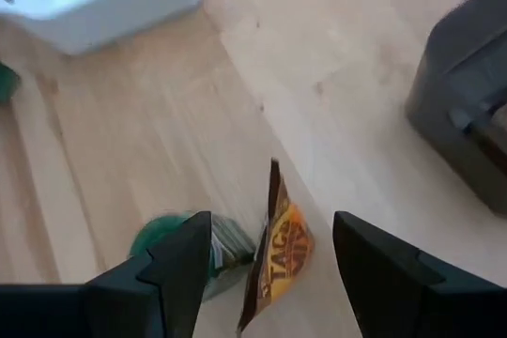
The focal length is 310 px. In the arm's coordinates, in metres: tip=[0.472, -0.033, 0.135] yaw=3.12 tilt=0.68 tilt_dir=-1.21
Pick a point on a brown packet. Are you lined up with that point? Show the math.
Brown packet: pixel (284, 250)
Going straight down, the gripper lands at: (298, 233)
Error right in the image ≈ -0.007 m
Error up in the image ≈ -0.009 m
Image right, in the arm's axes = (cos(yaw), sin(yaw)) = (cos(3.12), sin(3.12)) = (-1.000, 0.022)
Image up, in the arm's axes = (-sin(yaw), cos(yaw)) = (-0.022, -1.000)
Move = error right · image right + error up · image up = -0.007 · (-1.000, 0.022) + (-0.009) · (-0.022, -1.000) = (0.007, 0.009) m
Goal = tip + move = (0.472, -0.033) + (0.007, 0.009) = (0.479, -0.024) m
Length of the move = √(0.007² + 0.009²) = 0.011 m
Lined up (within 0.02 m)? 0.011 < 0.02, so yes
